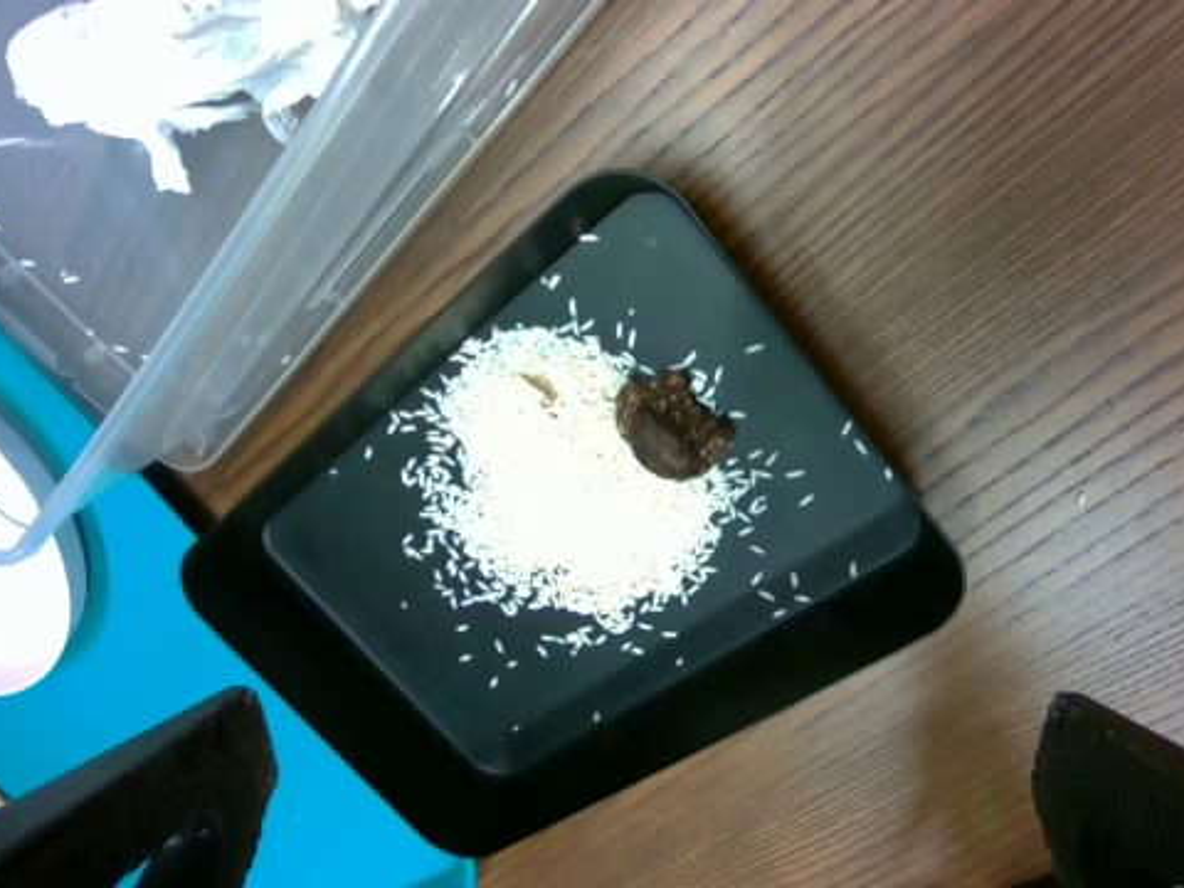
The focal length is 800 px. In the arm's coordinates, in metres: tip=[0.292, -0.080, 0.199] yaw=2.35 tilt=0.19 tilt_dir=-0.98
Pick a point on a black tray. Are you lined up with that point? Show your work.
Black tray: pixel (489, 760)
Going straight down, the gripper lands at: (761, 322)
Offset right in the image ≈ -0.117 m
Offset up in the image ≈ -0.223 m
Image right, in the arm's axes = (cos(yaw), sin(yaw)) = (cos(2.35), sin(2.35)) = (-0.703, 0.711)
Image up, in the arm's axes = (-sin(yaw), cos(yaw)) = (-0.711, -0.703)
Move = offset right * image right + offset up * image up = -0.117 * (-0.703, 0.711) + (-0.223) * (-0.711, -0.703) = (0.241, 0.074) m
Target = tip + move = (0.292, -0.080) + (0.241, 0.074) = (0.533, -0.006) m
Length of the move = sqrt(0.241^2 + 0.074^2) = 0.252 m
Lined up (within 0.02 m)? 0.252 >= 0.02, so no
